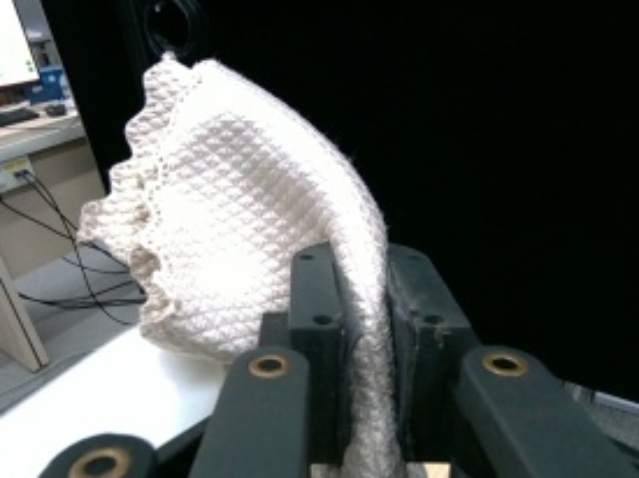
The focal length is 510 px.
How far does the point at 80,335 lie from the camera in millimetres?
1786

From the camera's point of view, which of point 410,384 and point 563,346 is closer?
point 410,384

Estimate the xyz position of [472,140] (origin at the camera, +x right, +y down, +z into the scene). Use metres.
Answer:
(0.291, -0.187, 0.964)

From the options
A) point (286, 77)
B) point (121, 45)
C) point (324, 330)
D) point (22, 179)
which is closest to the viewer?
point (324, 330)

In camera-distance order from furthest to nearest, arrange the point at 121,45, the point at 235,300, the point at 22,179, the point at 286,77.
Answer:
the point at 22,179 → the point at 121,45 → the point at 286,77 → the point at 235,300

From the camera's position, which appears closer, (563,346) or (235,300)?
(235,300)

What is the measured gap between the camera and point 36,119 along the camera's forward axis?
5.143 feet

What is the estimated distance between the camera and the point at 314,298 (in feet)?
0.276

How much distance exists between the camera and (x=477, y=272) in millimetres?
1076

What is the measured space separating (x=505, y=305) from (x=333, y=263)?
105.9 cm

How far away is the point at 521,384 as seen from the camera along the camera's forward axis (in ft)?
0.215

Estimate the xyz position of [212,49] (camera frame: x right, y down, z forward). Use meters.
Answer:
(-0.257, -0.455, 1.220)

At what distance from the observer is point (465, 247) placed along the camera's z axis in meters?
1.065

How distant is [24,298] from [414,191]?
1.686m

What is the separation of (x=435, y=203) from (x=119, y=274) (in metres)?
1.509

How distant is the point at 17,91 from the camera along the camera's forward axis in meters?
1.703

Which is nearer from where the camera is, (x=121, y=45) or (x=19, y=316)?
(x=121, y=45)

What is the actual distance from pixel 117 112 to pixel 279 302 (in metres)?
1.366

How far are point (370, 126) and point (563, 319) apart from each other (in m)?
0.560

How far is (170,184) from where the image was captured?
0.434 feet

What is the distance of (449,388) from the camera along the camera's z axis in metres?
0.078

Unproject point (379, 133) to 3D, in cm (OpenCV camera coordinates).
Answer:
(12.8, -22.3, 107.5)
